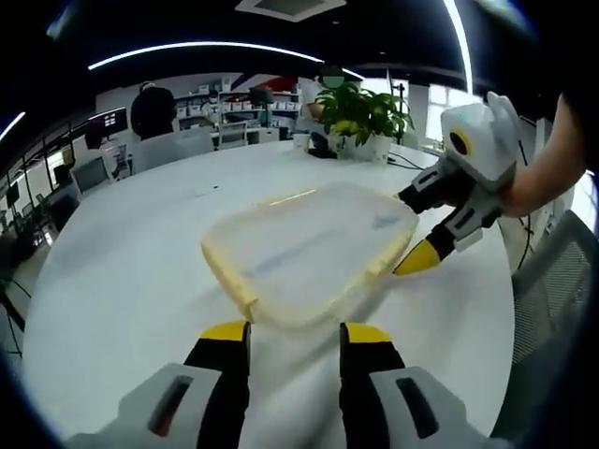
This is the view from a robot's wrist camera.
[INFO] distance between the potted plant at column 365, row 114 and the person at column 153, row 109: 216.1 centimetres
[INFO] line length the spot at column 430, row 121 to the spot at column 376, row 94: 537.4 centimetres
[INFO] proximity winner the spot at column 381, row 310 vs the potted plant at column 365, row 114: the spot at column 381, row 310
[INFO] the person at column 153, row 109 depth (from camera): 139.7 centimetres
[INFO] depth at the spot at column 423, row 305: 15.8 centimetres
